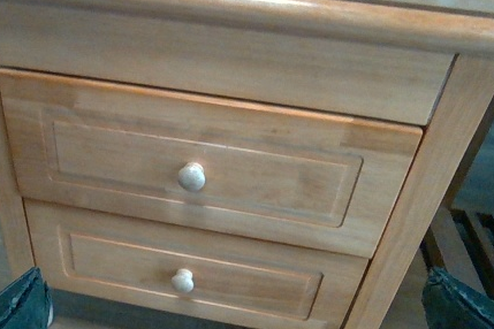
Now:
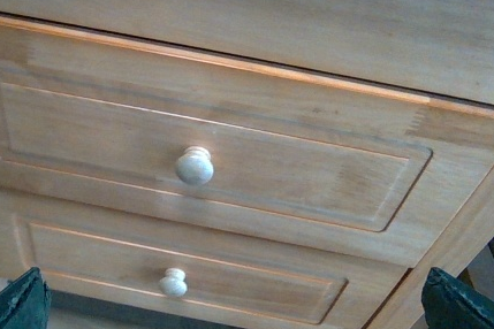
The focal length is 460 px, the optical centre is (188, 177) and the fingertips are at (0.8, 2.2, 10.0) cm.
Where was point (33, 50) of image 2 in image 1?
[79, 97]
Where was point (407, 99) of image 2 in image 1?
[336, 120]
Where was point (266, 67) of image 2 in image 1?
[236, 102]
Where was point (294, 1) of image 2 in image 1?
[249, 57]
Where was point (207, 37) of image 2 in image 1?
[195, 83]
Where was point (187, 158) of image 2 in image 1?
[185, 170]
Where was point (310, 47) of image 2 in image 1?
[264, 87]
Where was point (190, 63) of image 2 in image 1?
[184, 102]
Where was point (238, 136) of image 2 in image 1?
[222, 153]
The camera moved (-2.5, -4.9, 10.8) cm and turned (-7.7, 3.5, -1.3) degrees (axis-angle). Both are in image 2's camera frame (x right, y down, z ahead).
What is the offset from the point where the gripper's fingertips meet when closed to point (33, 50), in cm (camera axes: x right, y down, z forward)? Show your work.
In image 1: (79, 97)
Lens distortion: small
Corrected for the turn = (79, 97) rotated by (7.7, -3.5, 1.3) degrees = (47, 26)
Disparity in y = 26 − 50 = -24 px
Pixels from centre = 26 − 177 = -151 px
Depth = (focal length × move down − pixels from centre × move ahead) ÷ disparity = (460 × (-4.9) − (-151) × 10.8) ÷ (-24) = (-2254 − (-1630.8)) ÷ (-24) = -623.2 ÷ (-24) = 26.0 cm
Right of the camera = (x − centre x) × depth ÷ focal length = (33 − 188) × 26.0 ÷ 460 = -8.8 cm
Down from the camera = (y − centre y) × depth ÷ focal length = (50 − 177) × 26.0 ÷ 460 = -7.2 cm
From the fingertips = (right, down, depth) − fingertips = (-8.8, -7.2, 26.0) − (0.8, 2.2, 10.0) = (-9.6, -9.4, 16.0) cm
Between the fingers? no
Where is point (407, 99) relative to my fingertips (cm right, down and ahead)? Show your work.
In image 1: (336, 120)
Lens distortion: small
Corrected for the turn = (336, 120) rotated by (7.7, -3.5, 1.3) degrees = (311, 61)
Disparity in x = 311 − 407 = -96 px
Pixels from centre = 311 − 188 = 123 px
Depth = (focal length × move right − pixels from centre × move ahead) ÷ disparity = (460 × (-2.5) − 123 × 10.8) ÷ (-96) = (-1150 − 1328.4) ÷ (-96) = -2478.4 ÷ (-96) = 25.8 cm
Right of the camera = (x − centre x) × depth ÷ focal length = (407 − 188) × 25.8 ÷ 460 = 12.3 cm
Down from the camera = (y − centre y) × depth ÷ focal length = (99 − 177) × 25.8 ÷ 460 = -4.4 cm
From the fingertips = (right, down, depth) − fingertips = (12.3, -4.4, 25.8) − (0.8, 2.2, 10.0) = (11.5, -6.6, 15.8) cm
Between the fingers? no
